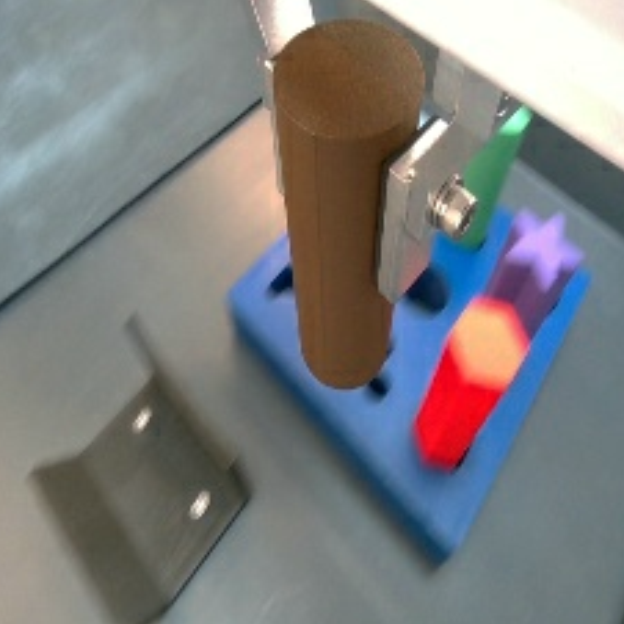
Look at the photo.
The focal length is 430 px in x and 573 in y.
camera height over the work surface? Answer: 35.2 cm
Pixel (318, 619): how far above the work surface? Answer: 0.0 cm
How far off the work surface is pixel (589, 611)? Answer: 0.0 cm
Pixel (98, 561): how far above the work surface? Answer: 3.0 cm
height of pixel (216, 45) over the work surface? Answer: 4.7 cm
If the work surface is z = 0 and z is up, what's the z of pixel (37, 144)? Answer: 5.9 cm
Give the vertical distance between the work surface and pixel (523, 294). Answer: 12.8 cm
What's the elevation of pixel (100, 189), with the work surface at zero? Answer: 2.1 cm
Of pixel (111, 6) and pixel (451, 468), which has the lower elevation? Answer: pixel (451, 468)
